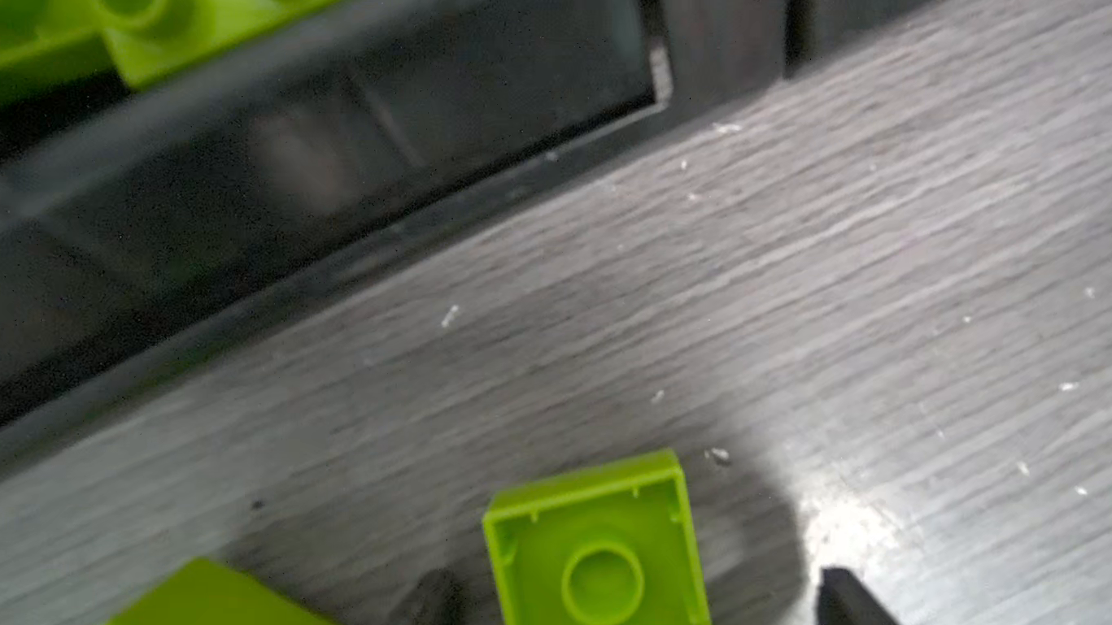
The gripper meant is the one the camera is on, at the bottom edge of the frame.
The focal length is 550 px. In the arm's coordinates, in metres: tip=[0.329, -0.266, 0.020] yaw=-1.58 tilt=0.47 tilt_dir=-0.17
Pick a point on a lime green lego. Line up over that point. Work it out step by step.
Lime green lego: at (610, 622)
Going straight down, the gripper lands at: (628, 604)
Offset right in the image ≈ -0.003 m
Offset up in the image ≈ 0.004 m
Image right, in the arm's axes = (cos(yaw), sin(yaw)) = (cos(-1.58), sin(-1.58)) = (-0.009, -1.000)
Image up, in the arm's axes = (-sin(yaw), cos(yaw)) = (1.000, -0.009)
Move = offset right × image right + offset up × image up = -0.003 × (-0.009, -1.000) + 0.004 × (1.000, -0.009) = (0.004, 0.003) m
Goal = tip + move = (0.329, -0.266) + (0.004, 0.003) = (0.333, -0.263) m
Length of the move = √(0.004² + 0.003²) = 0.005 m
Lined up before the move (within 0.02 m)? 0.005 < 0.02, so yes
